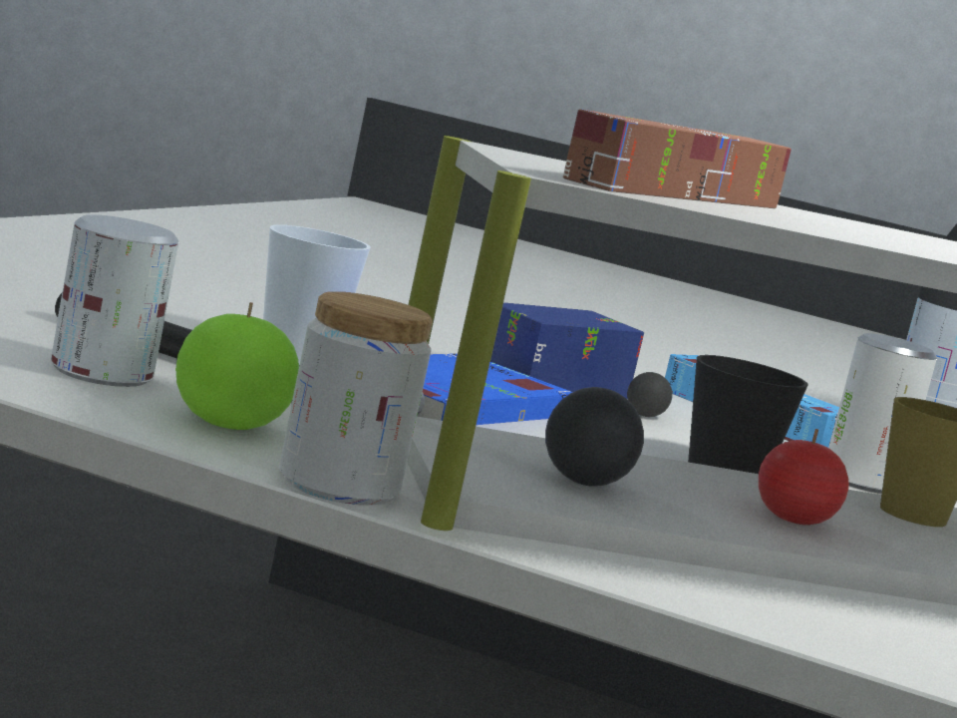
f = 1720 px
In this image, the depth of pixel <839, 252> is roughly 107 cm.
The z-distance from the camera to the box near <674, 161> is 109 cm.
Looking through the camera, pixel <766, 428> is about 133 cm away.
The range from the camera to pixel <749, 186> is 118 cm.
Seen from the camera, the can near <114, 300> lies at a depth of 120 cm.
